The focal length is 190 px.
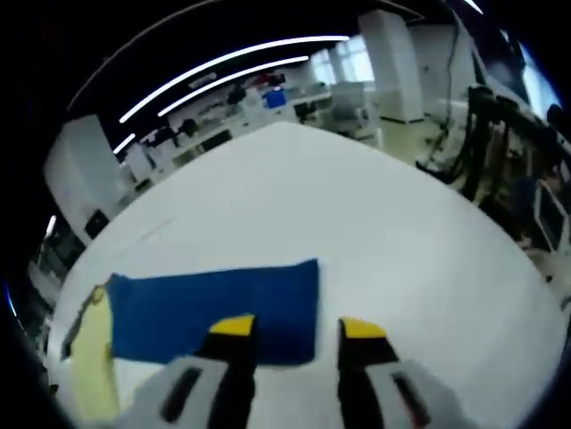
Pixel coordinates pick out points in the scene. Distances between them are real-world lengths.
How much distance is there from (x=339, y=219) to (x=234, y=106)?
255.47 inches

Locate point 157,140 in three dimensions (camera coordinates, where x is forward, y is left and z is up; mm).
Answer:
(3215, 3293, 2161)

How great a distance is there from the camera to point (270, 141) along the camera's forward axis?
562 mm

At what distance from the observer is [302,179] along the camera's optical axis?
11.63 inches

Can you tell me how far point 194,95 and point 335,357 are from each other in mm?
6783

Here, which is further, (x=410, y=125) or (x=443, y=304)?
(x=410, y=125)

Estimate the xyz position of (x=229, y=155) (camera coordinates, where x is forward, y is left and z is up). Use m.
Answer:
(0.605, 0.232, 0.271)

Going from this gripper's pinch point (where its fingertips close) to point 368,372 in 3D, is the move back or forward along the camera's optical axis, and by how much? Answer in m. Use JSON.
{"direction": "back", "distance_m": 0.076}

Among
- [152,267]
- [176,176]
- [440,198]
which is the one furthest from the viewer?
[176,176]

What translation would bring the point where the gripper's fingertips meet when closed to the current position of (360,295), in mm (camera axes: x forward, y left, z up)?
(5, -40, 5)

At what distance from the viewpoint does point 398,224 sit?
17.1cm

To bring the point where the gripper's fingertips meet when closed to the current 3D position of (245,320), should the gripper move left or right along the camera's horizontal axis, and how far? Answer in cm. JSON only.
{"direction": "left", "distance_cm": 3.8}

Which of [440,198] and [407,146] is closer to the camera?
[440,198]

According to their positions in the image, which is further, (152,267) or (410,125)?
(410,125)

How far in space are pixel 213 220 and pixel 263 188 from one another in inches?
3.94

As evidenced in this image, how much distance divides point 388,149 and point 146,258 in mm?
2578

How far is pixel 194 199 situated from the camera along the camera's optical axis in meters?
0.388

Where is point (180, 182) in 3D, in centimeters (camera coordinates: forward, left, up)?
(58.1, 41.8, 17.6)

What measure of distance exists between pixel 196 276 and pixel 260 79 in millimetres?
6882

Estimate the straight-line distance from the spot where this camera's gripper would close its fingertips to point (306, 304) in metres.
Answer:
0.013

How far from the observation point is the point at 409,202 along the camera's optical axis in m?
0.189

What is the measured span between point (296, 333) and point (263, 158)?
1.362 feet

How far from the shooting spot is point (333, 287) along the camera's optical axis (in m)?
0.146

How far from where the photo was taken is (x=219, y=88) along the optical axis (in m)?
4.383

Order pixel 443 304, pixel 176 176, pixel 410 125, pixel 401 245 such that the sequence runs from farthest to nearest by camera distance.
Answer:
pixel 410 125, pixel 176 176, pixel 401 245, pixel 443 304

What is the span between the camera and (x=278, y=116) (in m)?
1.936

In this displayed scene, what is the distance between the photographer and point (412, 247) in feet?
0.483
